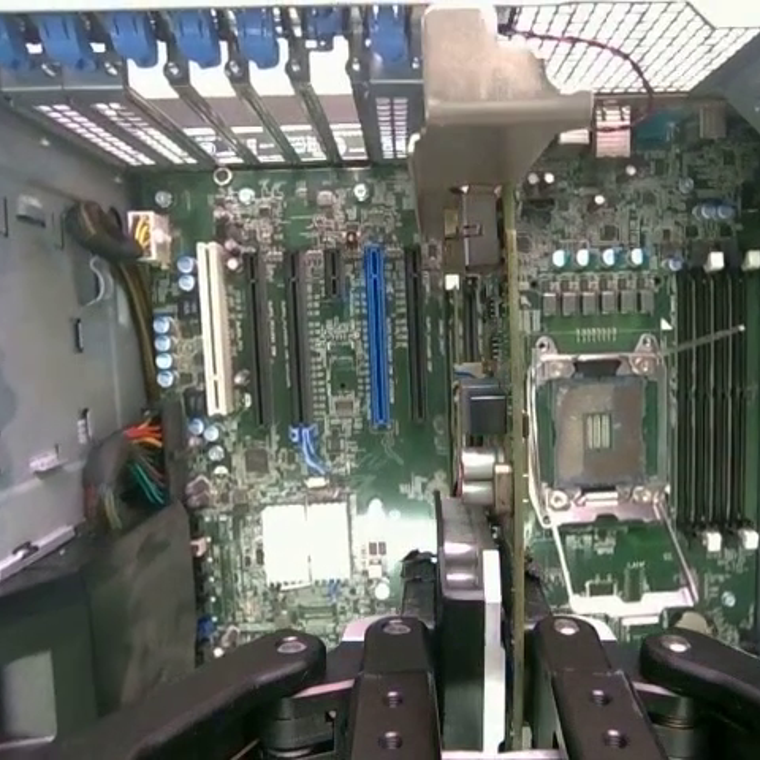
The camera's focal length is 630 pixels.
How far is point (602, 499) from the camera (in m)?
0.33
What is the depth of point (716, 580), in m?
0.35
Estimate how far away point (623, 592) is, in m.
0.35
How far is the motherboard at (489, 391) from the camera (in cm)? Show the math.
Physical size ≈ 30.4 cm
Opposite edges: (182, 399), (754, 385)
Size in pixels = √((754 − 182)² + (399 − 385)²) = 572 px
Distance from the camera = focal length × physical size ÷ size in pixels = 630 × 30.4 ÷ 572 = 33.5 cm
